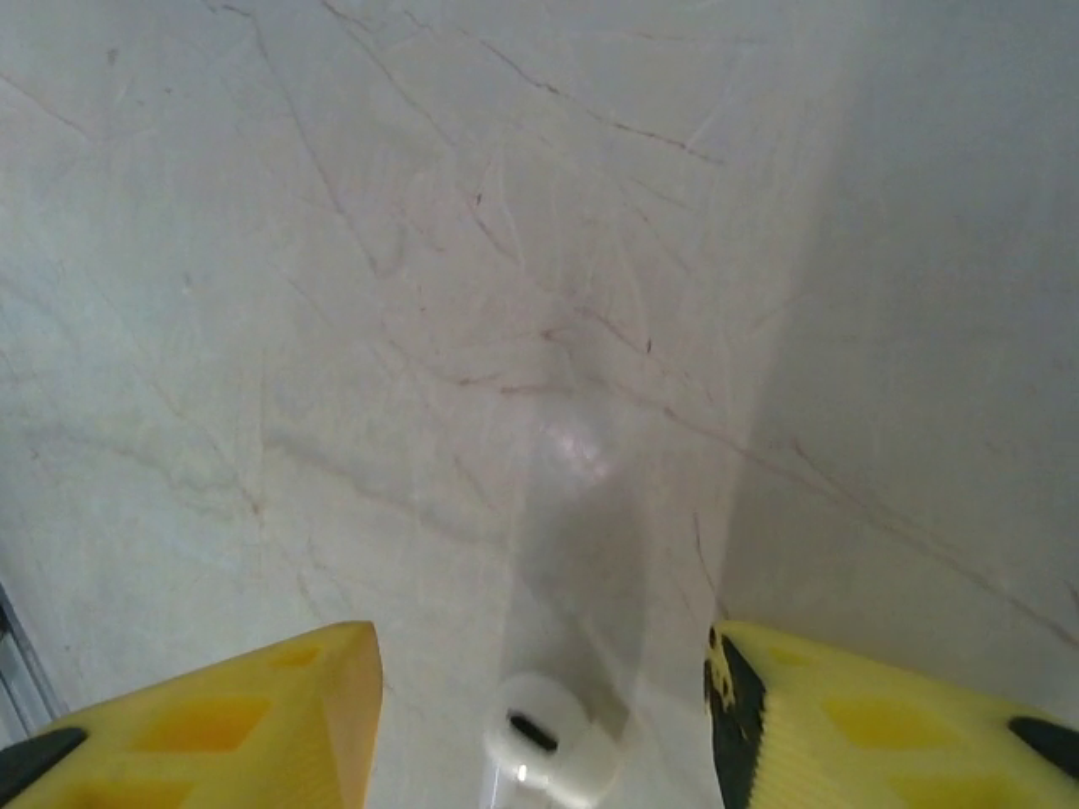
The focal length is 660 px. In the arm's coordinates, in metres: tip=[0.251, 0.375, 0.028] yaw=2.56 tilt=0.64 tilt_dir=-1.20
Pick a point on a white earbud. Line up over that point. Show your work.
White earbud: pixel (540, 750)
Spot straight below the gripper: (589, 618)
Gap right in the image ≈ -0.010 m
Gap up in the image ≈ -0.026 m
Image right, in the arm's axes = (cos(yaw), sin(yaw)) = (cos(2.56), sin(2.56)) = (-0.836, 0.549)
Image up, in the arm's axes = (-sin(yaw), cos(yaw)) = (-0.549, -0.836)
Move = gap right × image right + gap up × image up = -0.010 × (-0.836, 0.549) + (-0.026) × (-0.549, -0.836) = (0.023, 0.016) m
New position = tip + move = (0.251, 0.375) + (0.023, 0.016) = (0.274, 0.391) m
Distance to move = √(0.023² + 0.016²) = 0.028 m
Lined up before moving (within 0.02 m)? 0.028 ≥ 0.02, so no
